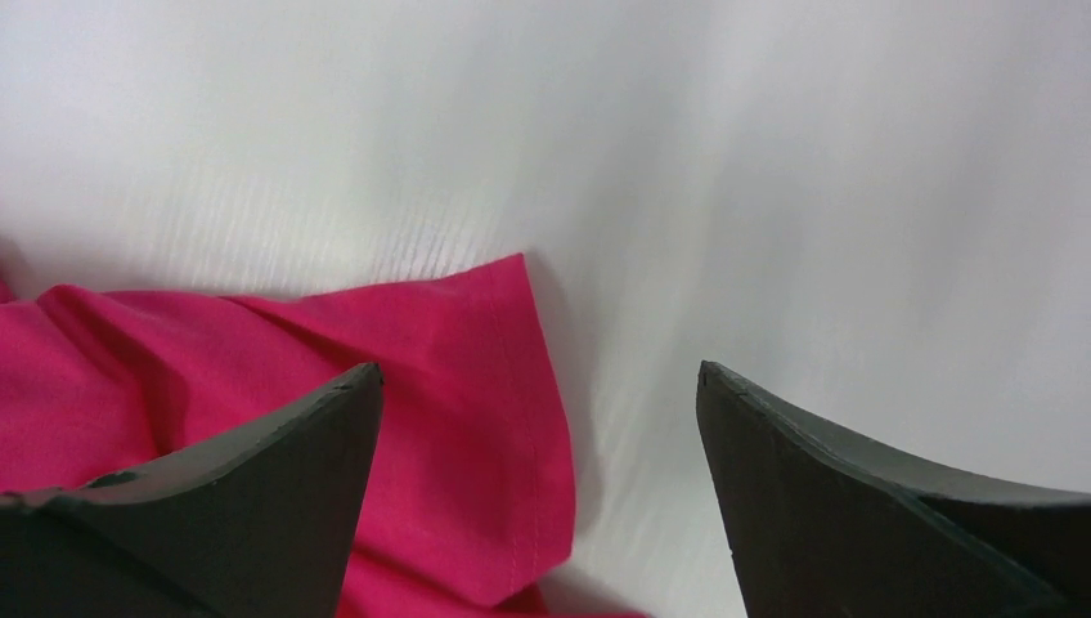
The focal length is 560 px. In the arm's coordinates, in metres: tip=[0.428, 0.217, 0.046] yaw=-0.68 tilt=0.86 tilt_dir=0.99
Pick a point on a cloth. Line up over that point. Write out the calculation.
Cloth: at (138, 370)
Where the gripper would land: (549, 362)
Error right in the image ~ -0.138 m
Error up in the image ~ -0.003 m
Image right, in the arm's axes = (cos(yaw), sin(yaw)) = (cos(-0.68), sin(-0.68)) = (0.778, -0.629)
Image up, in the arm's axes = (-sin(yaw), cos(yaw)) = (0.629, 0.778)
Move = error right * image right + error up * image up = -0.138 * (0.778, -0.629) + (-0.003) * (0.629, 0.778) = (-0.109, 0.084) m
Target = tip + move = (0.428, 0.217) + (-0.109, 0.084) = (0.319, 0.301) m
Distance to move = sqrt((-0.109)**2 + 0.084**2) = 0.138 m
Lined up before the move (within 0.02 m)? 0.138 >= 0.02, so no
